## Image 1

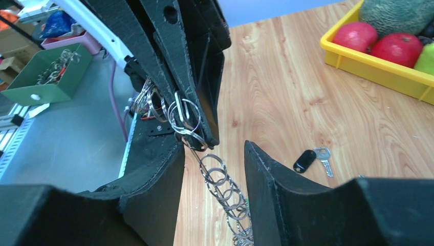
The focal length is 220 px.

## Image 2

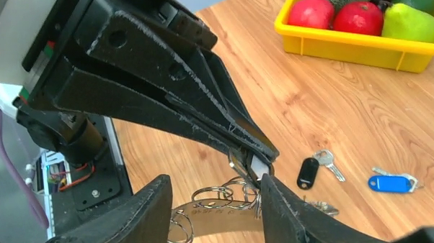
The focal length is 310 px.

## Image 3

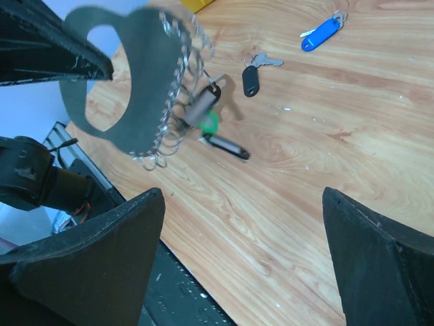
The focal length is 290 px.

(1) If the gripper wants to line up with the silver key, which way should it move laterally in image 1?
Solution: Right
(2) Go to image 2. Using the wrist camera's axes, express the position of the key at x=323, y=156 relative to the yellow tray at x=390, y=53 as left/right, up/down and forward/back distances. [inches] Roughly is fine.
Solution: Left 4 inches; down 6 inches; back 1 inch
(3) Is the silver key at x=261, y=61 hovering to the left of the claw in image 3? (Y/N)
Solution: N
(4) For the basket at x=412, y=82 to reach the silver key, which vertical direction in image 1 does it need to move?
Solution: Down
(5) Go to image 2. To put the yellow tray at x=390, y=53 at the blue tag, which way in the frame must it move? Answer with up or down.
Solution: Down
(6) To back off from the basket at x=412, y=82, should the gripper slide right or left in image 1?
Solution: Left
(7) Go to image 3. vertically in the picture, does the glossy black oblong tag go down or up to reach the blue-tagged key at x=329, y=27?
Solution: Up
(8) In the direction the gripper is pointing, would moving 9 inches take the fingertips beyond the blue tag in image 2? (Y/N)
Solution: Y
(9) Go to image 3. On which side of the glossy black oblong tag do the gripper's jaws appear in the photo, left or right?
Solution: Left
